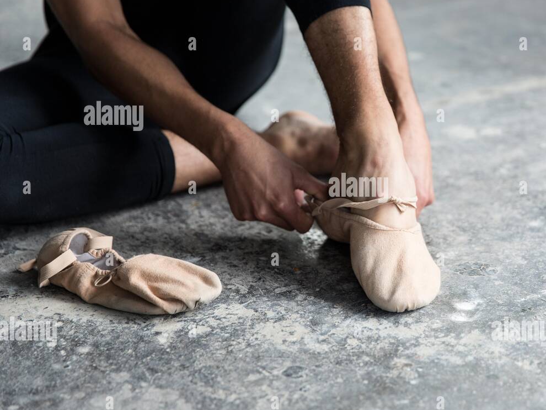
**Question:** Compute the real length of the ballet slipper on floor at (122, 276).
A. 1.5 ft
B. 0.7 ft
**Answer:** B.

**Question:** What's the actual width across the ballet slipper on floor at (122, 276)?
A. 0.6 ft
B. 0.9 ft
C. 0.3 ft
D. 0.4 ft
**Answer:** C.

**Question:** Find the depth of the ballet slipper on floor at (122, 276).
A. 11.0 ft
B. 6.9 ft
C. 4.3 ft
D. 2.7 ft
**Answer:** C.

